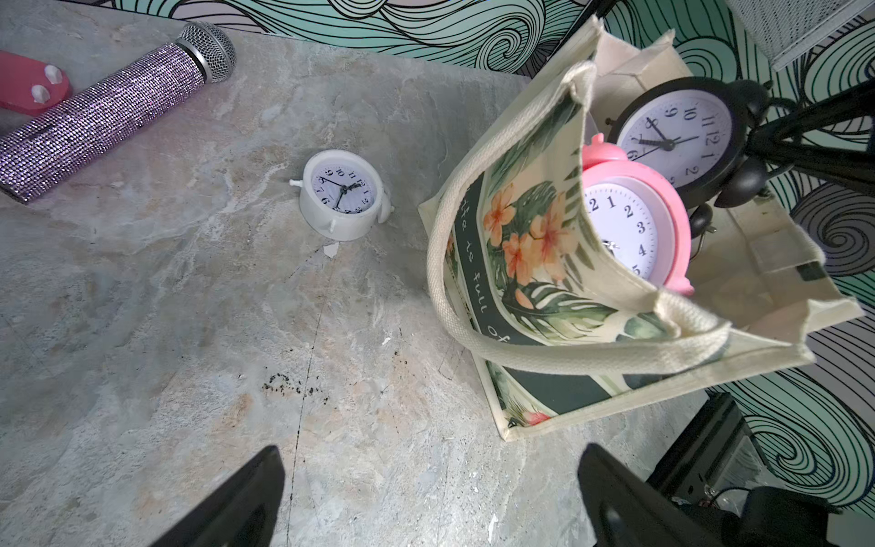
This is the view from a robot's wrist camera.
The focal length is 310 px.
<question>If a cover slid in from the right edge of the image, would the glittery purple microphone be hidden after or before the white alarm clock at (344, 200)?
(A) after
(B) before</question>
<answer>(A) after</answer>
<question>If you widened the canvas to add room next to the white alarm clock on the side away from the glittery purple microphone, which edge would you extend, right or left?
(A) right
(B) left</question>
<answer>(A) right</answer>
